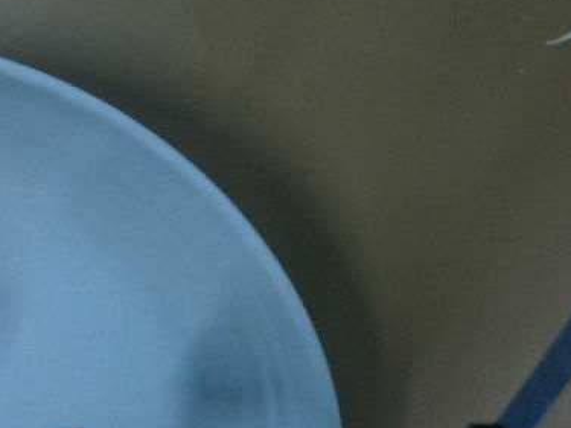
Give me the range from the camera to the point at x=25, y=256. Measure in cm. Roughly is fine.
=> That's 16 centimetres.
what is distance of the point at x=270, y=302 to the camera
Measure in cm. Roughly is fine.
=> Looks like 16 centimetres.
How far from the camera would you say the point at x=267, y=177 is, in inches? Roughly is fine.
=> Maybe 7 inches.
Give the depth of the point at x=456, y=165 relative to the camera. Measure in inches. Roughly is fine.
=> Looks like 7 inches.
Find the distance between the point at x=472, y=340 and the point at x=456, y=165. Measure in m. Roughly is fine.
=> I get 0.05 metres.
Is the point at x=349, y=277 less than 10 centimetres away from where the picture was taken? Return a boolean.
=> false
